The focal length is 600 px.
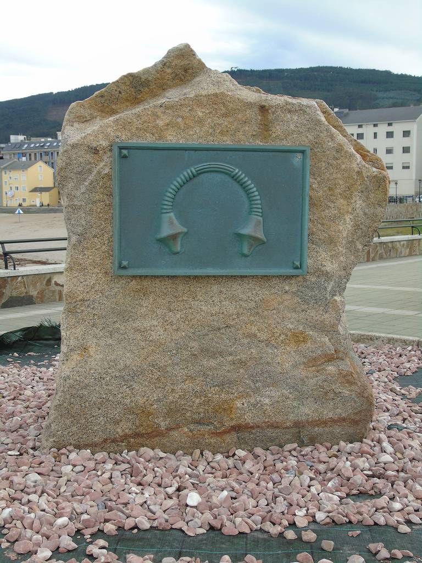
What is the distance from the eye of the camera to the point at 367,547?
8.38 ft

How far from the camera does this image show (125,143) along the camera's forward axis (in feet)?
10.8

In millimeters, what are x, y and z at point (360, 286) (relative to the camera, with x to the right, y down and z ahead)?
(2595, 81, 10523)

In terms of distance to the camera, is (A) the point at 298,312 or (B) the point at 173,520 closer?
(B) the point at 173,520

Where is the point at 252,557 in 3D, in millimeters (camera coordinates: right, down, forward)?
(168, 1115, 2443)

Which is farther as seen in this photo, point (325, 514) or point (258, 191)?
point (258, 191)

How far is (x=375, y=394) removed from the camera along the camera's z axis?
178 inches

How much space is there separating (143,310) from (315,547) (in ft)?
4.95

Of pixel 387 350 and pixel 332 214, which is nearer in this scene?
pixel 332 214

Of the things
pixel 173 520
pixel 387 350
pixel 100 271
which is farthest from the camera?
pixel 387 350

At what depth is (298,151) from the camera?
11.2ft

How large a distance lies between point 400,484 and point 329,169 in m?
1.74

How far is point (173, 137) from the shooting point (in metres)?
3.39

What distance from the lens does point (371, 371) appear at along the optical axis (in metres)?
5.24

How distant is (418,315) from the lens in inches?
296

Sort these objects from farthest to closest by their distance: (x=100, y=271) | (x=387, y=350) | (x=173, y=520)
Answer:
(x=387, y=350)
(x=100, y=271)
(x=173, y=520)

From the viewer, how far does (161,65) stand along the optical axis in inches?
139

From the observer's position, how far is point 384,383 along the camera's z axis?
4.85 meters

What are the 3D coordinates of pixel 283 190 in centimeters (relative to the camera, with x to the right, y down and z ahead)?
(42, -52, 347)

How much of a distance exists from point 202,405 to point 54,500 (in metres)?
0.97

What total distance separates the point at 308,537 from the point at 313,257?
154 cm

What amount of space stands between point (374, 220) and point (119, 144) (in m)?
1.55

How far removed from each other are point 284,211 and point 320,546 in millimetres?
1777
